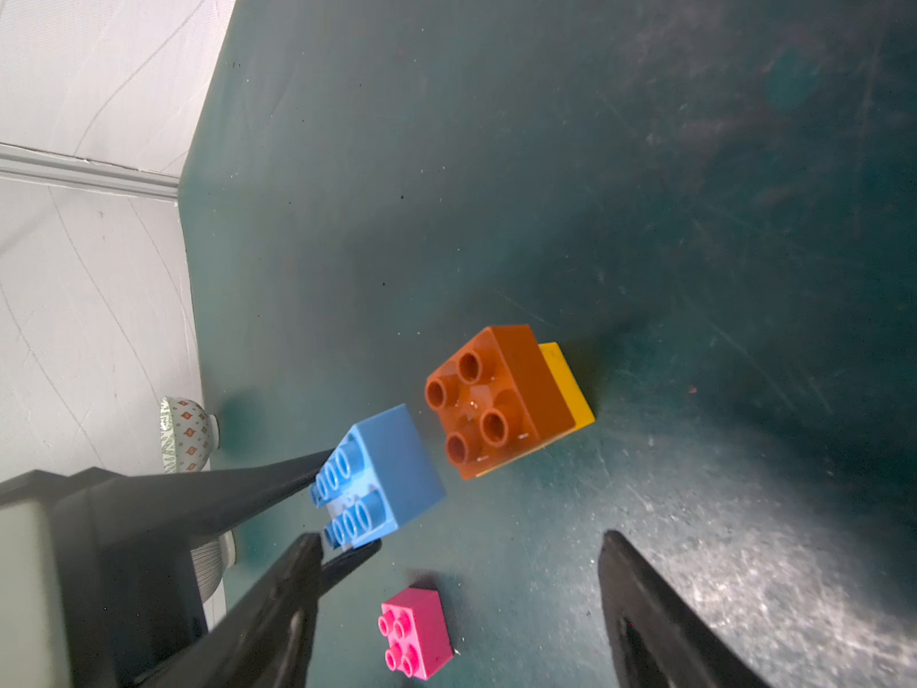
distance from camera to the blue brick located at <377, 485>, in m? approx. 0.118 m
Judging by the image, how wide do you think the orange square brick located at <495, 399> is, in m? approx. 0.035 m
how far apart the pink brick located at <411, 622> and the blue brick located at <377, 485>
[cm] approx. 12.6 cm
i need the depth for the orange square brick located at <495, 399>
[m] approx. 0.102 m
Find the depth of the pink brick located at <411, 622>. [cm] approx. 20.0 cm
